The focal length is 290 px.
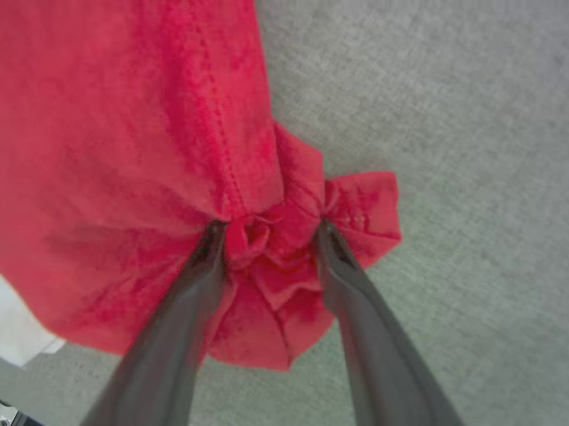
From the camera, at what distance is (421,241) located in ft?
0.33

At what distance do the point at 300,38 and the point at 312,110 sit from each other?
23 millimetres

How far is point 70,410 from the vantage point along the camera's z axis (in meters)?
0.11

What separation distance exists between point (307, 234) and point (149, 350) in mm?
58

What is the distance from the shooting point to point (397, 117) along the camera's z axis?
0.10m

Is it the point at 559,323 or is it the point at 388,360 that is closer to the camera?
the point at 388,360

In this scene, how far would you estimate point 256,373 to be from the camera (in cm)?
10.6

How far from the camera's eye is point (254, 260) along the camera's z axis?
0.10 meters

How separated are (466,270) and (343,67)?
0.267 ft

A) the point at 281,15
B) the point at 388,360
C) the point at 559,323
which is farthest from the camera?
the point at 559,323

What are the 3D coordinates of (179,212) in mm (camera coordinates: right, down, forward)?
(-36, 0, 98)

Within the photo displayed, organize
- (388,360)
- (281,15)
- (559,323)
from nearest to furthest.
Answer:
1. (388,360)
2. (281,15)
3. (559,323)

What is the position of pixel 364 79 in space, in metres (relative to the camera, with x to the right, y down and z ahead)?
(0.025, -0.043, 0.093)

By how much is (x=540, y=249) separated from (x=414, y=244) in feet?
0.16

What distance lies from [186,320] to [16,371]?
0.332ft

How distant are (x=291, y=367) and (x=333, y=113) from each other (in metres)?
0.09

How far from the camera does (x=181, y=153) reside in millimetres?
94

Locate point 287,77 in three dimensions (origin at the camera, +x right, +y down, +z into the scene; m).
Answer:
(0.001, -0.043, 0.091)

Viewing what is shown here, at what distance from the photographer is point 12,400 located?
0.359 ft

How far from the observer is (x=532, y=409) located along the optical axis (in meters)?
0.11

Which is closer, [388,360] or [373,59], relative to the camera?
[388,360]

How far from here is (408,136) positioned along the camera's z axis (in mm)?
97
